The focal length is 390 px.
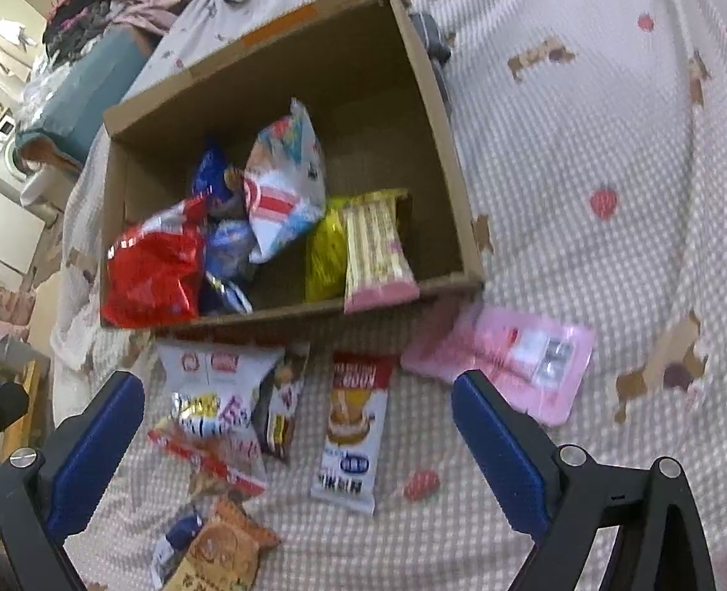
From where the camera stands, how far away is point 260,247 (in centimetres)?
25.4

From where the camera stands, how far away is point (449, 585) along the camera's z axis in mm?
173

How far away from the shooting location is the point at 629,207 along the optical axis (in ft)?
0.71

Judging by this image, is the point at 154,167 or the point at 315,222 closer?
the point at 315,222

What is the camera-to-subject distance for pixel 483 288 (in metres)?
0.25

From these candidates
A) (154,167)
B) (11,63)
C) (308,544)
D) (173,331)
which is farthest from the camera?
(11,63)

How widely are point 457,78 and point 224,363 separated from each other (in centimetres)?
33.0

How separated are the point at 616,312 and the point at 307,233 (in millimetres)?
207

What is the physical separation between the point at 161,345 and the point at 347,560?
200mm

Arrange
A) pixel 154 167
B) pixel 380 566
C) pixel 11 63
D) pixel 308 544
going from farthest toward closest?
pixel 11 63 → pixel 154 167 → pixel 308 544 → pixel 380 566

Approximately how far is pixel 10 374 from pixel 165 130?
1.65m

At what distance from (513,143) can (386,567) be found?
307 millimetres

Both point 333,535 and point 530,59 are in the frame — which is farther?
point 530,59

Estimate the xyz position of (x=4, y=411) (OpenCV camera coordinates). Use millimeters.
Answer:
(-162, 60, 119)

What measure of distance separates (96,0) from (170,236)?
0.98 metres

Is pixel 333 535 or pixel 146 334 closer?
pixel 333 535

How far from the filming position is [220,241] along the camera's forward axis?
28.4cm

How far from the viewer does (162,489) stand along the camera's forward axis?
0.27 m

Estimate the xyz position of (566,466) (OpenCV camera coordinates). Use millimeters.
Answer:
(43, 36, 68)

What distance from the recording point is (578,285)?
0.718 ft

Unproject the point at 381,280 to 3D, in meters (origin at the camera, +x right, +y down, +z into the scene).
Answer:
(0.008, -0.007, 0.184)

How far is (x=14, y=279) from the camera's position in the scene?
69.46 inches

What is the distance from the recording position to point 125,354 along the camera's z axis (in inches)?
14.38
